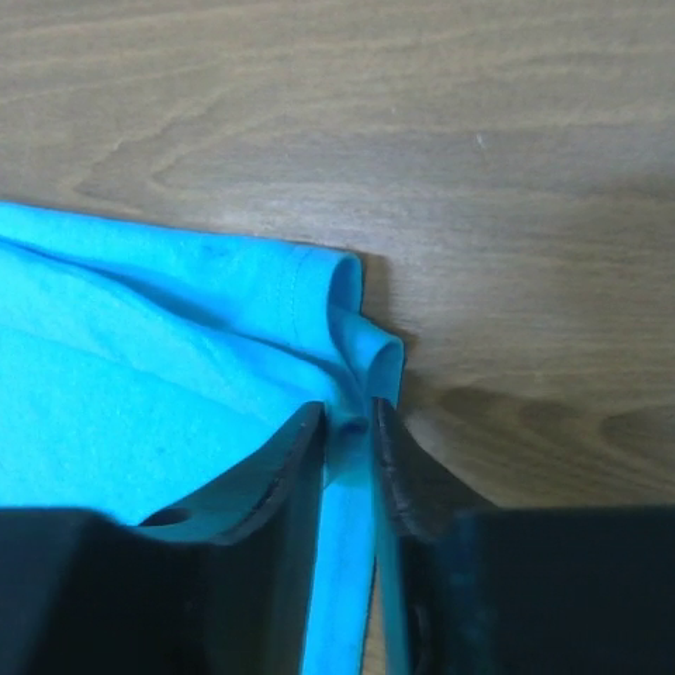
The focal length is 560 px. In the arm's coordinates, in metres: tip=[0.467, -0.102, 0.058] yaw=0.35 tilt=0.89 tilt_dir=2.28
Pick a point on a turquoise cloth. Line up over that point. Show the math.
Turquoise cloth: at (82, 366)
Spot straight below the gripper: (361, 407)
Offset right in the image ~ -0.130 m
Offset up in the image ~ 0.006 m
Image right, in the arm's axes = (cos(yaw), sin(yaw)) = (cos(0.35), sin(0.35)) = (0.939, 0.343)
Image up, in the arm's axes = (-sin(yaw), cos(yaw)) = (-0.343, 0.939)
Move = offset right * image right + offset up * image up = -0.130 * (0.939, 0.343) + 0.006 * (-0.343, 0.939) = (-0.124, -0.039) m
New position = tip + move = (0.467, -0.102) + (-0.124, -0.039) = (0.343, -0.141) m
Distance to move = sqrt((-0.124)**2 + (-0.039)**2) = 0.130 m
Already lined up (within 0.02 m)? 0.130 >= 0.02, so no
